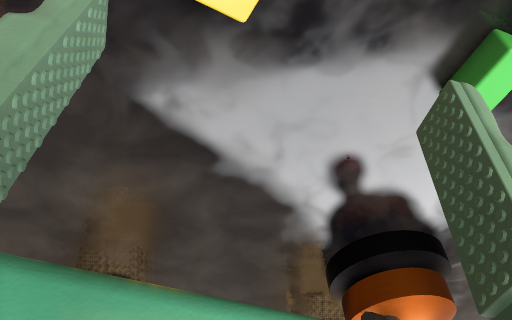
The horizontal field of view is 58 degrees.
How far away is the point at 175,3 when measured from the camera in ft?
0.67

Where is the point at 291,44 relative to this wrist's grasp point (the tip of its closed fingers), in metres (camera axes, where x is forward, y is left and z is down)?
(0.082, -0.011, -0.027)

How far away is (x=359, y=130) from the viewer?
272 millimetres

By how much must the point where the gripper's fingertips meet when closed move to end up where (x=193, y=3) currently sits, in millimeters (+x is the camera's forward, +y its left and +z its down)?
(63, 35, -40)

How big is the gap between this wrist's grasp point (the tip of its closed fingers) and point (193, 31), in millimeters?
87

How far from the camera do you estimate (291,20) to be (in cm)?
21.6

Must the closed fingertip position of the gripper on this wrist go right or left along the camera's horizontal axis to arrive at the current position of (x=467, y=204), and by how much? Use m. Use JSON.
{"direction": "right", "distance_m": 0.048}

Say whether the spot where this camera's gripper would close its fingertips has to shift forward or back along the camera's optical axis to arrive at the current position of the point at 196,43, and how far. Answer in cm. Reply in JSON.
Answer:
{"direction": "forward", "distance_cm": 7.8}

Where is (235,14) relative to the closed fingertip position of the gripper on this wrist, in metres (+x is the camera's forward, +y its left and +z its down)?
(0.039, 0.015, -0.028)

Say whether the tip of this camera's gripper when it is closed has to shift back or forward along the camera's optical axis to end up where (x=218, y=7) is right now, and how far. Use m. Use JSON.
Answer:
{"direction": "forward", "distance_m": 0.036}

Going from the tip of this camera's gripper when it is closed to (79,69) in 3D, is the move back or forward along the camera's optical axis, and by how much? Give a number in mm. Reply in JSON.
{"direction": "back", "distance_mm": 23}

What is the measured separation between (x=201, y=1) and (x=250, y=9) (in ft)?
0.06

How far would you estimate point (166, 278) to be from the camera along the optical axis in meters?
0.38

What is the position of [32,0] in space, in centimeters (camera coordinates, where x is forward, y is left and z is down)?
(19.9, 9.7, -6.9)

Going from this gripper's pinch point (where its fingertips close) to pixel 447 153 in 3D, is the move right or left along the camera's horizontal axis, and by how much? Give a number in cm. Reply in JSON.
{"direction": "right", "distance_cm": 4.9}

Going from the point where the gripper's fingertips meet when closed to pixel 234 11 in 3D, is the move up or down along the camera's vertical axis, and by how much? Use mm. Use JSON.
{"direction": "up", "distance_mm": 29}

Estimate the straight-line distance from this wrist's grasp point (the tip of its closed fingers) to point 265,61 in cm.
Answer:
9.1

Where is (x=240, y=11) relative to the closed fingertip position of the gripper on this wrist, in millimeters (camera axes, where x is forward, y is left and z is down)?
(38, 13, -29)
